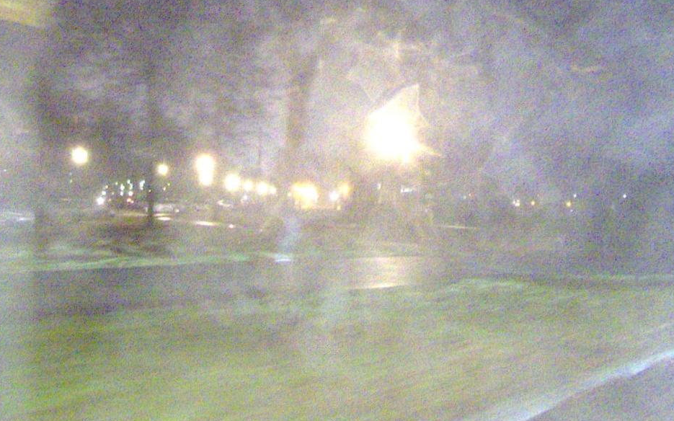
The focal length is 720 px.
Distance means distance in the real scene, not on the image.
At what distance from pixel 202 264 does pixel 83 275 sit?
3193 millimetres

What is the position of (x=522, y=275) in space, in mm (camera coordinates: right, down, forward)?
(3483, 1206, 14955)

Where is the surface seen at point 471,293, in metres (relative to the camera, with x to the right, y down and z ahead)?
(2.06, 1.27, 12.14)

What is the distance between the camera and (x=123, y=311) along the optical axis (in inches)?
322

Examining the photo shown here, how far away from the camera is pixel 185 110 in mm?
23811

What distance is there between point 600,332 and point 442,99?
41.7 ft

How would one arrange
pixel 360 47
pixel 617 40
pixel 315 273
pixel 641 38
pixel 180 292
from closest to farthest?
pixel 360 47 → pixel 180 292 → pixel 315 273 → pixel 641 38 → pixel 617 40

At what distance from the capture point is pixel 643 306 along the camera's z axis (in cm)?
1146

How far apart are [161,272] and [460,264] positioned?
7.18 metres

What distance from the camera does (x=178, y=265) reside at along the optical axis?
1344 cm

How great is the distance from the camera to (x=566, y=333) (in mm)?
8602

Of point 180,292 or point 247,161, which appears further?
point 247,161

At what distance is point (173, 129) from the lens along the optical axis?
89.5 feet

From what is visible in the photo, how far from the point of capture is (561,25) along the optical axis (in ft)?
49.4

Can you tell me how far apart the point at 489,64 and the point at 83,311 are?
13.3m

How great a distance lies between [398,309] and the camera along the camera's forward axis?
400 inches

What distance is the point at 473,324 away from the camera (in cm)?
888

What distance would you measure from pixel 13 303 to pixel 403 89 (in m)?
15.6

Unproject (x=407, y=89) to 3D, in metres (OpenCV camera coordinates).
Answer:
(1.98, -3.45, 22.02)

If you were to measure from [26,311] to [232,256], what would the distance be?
24.3 feet

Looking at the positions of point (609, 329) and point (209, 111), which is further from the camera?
point (209, 111)

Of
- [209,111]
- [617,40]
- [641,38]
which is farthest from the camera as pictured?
[209,111]
